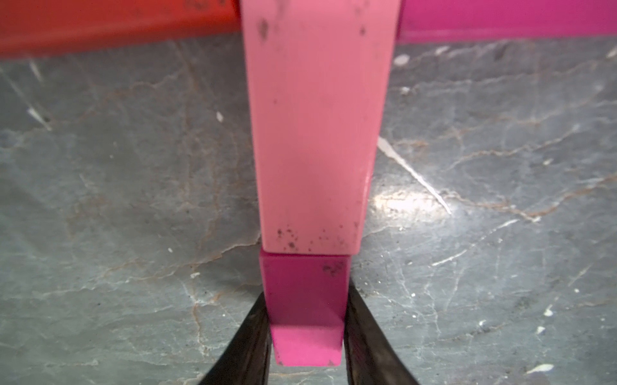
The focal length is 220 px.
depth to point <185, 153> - 6.6 cm.
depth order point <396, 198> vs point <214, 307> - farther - Point <214, 307>.
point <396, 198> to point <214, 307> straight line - 9.2 cm.
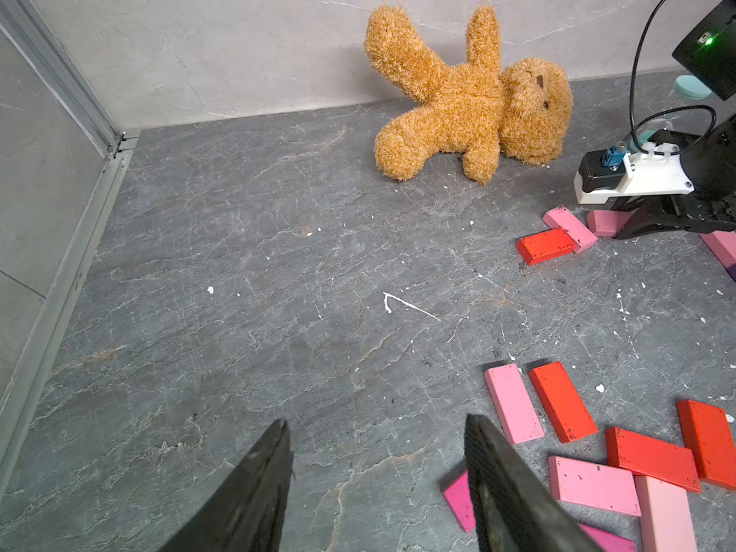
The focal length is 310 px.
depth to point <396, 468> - 26.2 cm.
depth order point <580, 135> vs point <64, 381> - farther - Point <580, 135>.
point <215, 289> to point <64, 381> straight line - 15.2 cm.
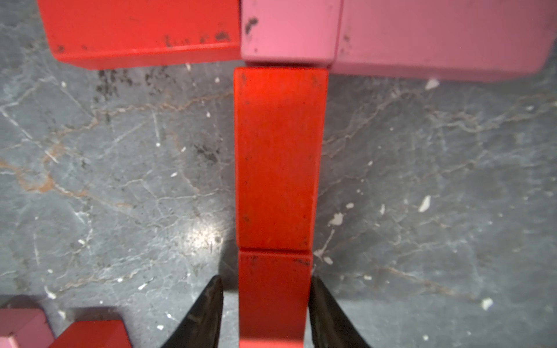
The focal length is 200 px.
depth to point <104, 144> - 8.3 cm.
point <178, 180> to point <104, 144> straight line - 3.4 cm.
